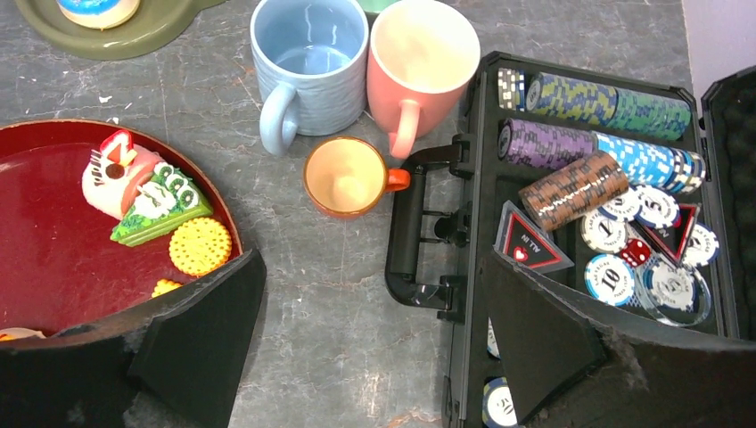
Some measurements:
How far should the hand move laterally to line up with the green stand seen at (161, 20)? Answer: Left: 8.0 inches.
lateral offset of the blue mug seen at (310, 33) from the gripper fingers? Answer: Left: 2.2 inches.
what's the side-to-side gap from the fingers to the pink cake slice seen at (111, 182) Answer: Left: 7.6 inches.
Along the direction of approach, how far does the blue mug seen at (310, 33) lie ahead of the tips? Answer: 10.1 inches.
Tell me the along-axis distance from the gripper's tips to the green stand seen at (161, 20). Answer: 11.6 inches.
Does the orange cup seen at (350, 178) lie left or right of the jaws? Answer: Left.
